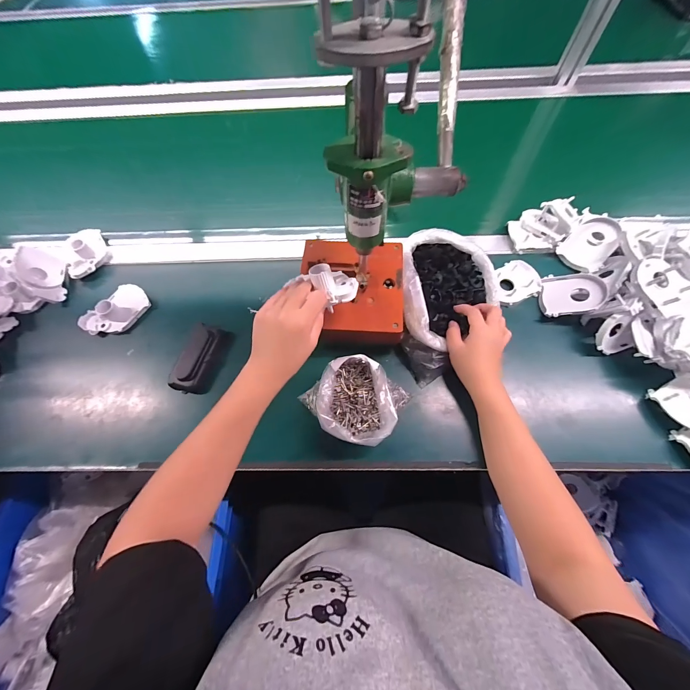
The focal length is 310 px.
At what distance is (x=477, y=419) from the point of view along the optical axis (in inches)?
16.25

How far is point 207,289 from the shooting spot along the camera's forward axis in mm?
519

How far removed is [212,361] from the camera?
0.47m

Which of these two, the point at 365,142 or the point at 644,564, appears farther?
the point at 644,564

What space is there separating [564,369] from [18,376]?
833mm

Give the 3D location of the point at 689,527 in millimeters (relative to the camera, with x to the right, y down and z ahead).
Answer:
(621, 330, 552)

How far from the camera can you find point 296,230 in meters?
0.57

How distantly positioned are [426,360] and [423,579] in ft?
0.83

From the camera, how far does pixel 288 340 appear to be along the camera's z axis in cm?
32.7

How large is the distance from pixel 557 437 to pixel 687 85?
1.00 meters

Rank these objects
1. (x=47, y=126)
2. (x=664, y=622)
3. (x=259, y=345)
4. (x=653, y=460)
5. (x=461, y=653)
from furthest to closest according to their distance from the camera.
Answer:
(x=47, y=126) > (x=664, y=622) > (x=653, y=460) > (x=259, y=345) > (x=461, y=653)

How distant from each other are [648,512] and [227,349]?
87.7 cm

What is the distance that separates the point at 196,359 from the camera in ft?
1.50

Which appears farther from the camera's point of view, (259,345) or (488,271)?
(488,271)

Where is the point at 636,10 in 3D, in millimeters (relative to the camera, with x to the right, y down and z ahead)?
(797, -914, 838)

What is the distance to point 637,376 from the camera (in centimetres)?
43.6

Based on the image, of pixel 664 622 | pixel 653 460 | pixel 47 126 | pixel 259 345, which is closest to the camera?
pixel 259 345

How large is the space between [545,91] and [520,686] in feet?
3.43

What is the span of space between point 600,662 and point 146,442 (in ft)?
1.68

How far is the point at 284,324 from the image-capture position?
0.32 metres

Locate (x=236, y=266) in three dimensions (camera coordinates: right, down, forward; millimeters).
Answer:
(-190, -137, 534)

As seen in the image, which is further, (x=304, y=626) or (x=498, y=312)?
(x=498, y=312)

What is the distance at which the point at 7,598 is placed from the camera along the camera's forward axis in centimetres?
51.6
